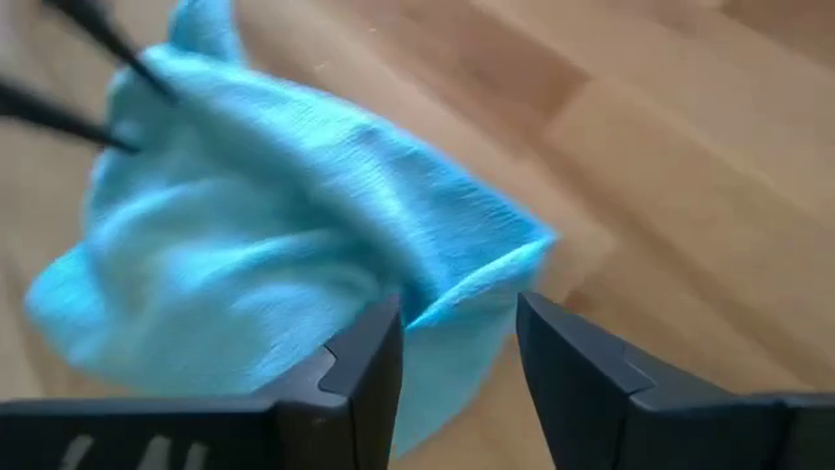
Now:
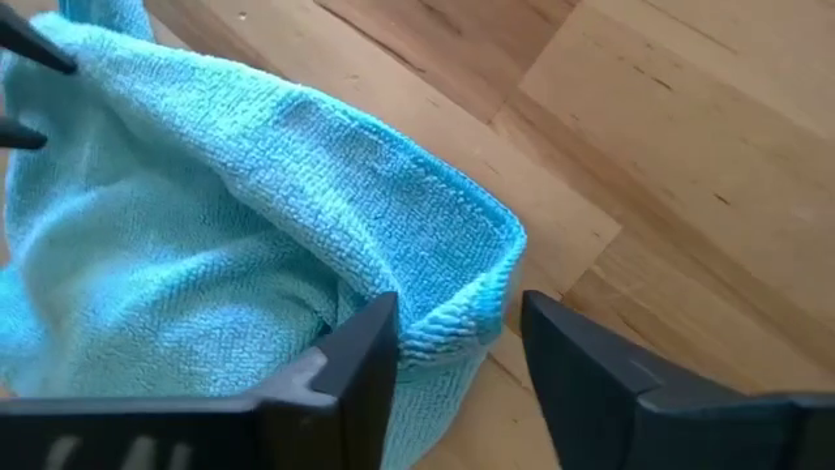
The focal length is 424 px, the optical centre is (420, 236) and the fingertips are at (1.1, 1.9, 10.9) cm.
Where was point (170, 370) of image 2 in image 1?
[233, 336]
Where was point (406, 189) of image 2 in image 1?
[451, 203]
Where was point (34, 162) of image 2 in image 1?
[123, 163]
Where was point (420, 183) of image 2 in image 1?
[463, 198]
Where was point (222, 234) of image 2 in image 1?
[291, 226]
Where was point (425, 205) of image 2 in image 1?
[466, 216]
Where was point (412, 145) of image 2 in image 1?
[460, 169]
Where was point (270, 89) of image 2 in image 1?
[350, 115]
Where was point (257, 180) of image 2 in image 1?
[338, 182]
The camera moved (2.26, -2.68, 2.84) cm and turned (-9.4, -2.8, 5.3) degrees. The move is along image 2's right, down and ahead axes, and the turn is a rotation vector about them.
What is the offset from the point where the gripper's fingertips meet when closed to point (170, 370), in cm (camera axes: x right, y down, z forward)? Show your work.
Match in image 1: (233, 336)
Lens distortion: small
With the camera's turn undone = (233, 336) rotated by (9.4, 2.8, -5.3) degrees = (268, 279)
Shift in x = 268 - 170 = 98 px
Pixels from centre = 268 - 420 = -152 px
Depth = (focal length * move right - pixels from centre * move ahead) / shift = (424 * 2.26 - (-152) * 2.84) / 98 = (958.24 - (-431.68)) / 98 = 1389.92 / 98 = 14.2 cm
Right of the camera = (x - centre x) * depth / focal length = (170 - 420) * 14.2 / 424 = -8.4 cm
Down from the camera = (y - centre y) * depth / focal length = (370 - 236) * 14.2 / 424 = 4.5 cm
From the fingertips = (right, down, depth) - fingertips = (-8.4, 4.5, 14.2) - (1.1, 1.9, 10.9) = (-9.5, 2.6, 3.3) cm
Between the fingers? no
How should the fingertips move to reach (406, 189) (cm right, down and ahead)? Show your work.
Match in image 1: (451, 203)
Lens distortion: small
With the camera's turn undone = (451, 203) rotated by (9.4, 2.8, -5.3) degrees = (467, 127)
Shift in y = 127 - 189 = -62 px
Pixels from centre = 127 - 236 = -109 px
Depth = (focal length * move down - pixels from centre * move ahead) / shift = (424 * (-2.68) - (-109) * 2.84) / (-62) = (-1136.32 - (-309.56)) / (-62) = -826.76 / (-62) = 13.3 cm
Right of the camera = (x - centre x) * depth / focal length = (406 - 420) * 13.3 / 424 = -0.4 cm
Down from the camera = (y - centre y) * depth / focal length = (189 - 236) * 13.3 / 424 = -1.5 cm
From the fingertips = (right, down, depth) - fingertips = (-0.4, -1.5, 13.3) - (1.1, 1.9, 10.9) = (-1.5, -3.4, 2.4) cm
Between the fingers? no
